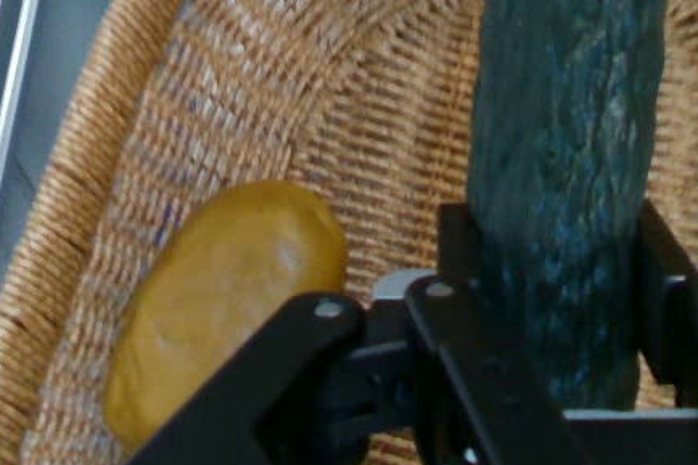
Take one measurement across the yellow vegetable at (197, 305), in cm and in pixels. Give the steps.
Physical size: about 7.8 cm
Endpoints: (110, 374), (326, 204)
Apparent size = sqrt((326 - 110)^2 + (374 - 204)^2) = 275 px
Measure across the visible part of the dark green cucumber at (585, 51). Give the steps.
Physical size: about 2.9 cm
Endpoints: (482, 43), (663, 58)
Apparent size = sqrt((663 - 482)^2 + (58 - 43)^2) = 182 px
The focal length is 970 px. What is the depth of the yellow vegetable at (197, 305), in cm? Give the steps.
Distance = focal length * physical size / apparent size = 970 * 7.8 / 275 = 27.5 cm
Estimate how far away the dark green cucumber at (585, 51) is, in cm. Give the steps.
Distance = focal length * physical size / apparent size = 970 * 2.9 / 182 = 15.5 cm
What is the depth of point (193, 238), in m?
0.286
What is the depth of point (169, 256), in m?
0.287
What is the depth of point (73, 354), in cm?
29.6
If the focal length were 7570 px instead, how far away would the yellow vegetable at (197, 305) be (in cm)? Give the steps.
Distance = focal length * physical size / apparent size = 7570 * 7.8 / 275 = 214.7 cm
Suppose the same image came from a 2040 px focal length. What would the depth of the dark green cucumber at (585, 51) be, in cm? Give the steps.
Distance = focal length * physical size / apparent size = 2040 * 2.9 / 182 = 32.5 cm
